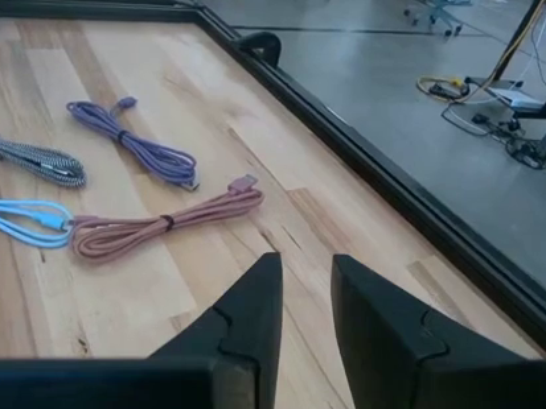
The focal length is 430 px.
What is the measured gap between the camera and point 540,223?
6.971 ft

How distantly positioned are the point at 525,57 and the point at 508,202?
1.84 m

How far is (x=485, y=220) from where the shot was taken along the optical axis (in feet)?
6.69

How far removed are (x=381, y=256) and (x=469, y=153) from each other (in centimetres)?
241.9

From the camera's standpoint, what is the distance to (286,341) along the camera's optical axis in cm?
28.8

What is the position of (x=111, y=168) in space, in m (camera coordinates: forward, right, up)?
(0.381, -0.142, 0.032)

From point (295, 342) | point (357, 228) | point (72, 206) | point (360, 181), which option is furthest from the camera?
point (360, 181)

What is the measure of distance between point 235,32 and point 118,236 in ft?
1.50

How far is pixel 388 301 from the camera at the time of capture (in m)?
0.08

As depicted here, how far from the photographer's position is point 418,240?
0.40m

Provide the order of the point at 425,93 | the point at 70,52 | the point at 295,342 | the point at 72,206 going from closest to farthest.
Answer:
the point at 295,342
the point at 72,206
the point at 70,52
the point at 425,93

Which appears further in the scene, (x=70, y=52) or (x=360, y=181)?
(x=70, y=52)

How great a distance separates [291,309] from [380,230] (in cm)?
13.6

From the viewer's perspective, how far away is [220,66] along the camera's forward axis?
60.4 centimetres

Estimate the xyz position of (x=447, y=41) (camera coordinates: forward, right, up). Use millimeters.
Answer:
(4099, 1652, 1547)

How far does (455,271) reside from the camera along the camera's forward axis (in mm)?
381

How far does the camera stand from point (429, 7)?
15.629 ft

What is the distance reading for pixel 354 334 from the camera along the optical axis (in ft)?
0.29

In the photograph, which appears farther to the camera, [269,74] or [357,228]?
[269,74]

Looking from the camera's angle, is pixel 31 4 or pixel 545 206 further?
pixel 545 206

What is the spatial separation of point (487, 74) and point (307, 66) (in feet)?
5.25

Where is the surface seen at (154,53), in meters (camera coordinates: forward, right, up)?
(0.585, -0.162, 0.206)

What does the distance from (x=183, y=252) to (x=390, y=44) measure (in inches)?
152.64
